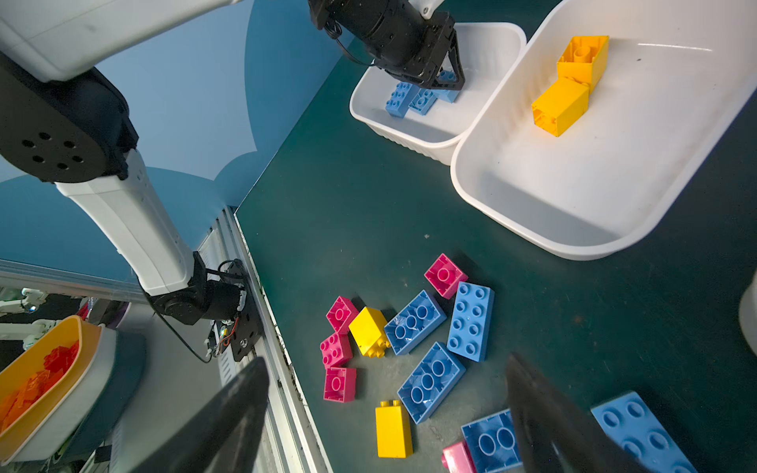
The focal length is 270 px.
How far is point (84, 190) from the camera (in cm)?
26.8
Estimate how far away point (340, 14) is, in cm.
26.3
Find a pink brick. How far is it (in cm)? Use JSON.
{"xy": [340, 377], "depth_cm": 31.3}
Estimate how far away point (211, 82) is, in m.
0.57
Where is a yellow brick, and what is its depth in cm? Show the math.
Position in the image: (392, 419)
Edges: (376, 430), (409, 428)
Apparent span = √((409 - 376)² + (430 - 428)²) = 33 px
Real span ≈ 3.4 cm
Depth = focal length · real span / apparent span = 270 · 3.4 / 33 = 27.8 cm
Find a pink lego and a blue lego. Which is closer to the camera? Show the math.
Pink lego: at (445, 274), depth ≈ 29.3 cm
Blue lego: at (440, 370), depth ≈ 25.8 cm
Comparison: 25.8 < 29.3
Closer to the camera: blue lego
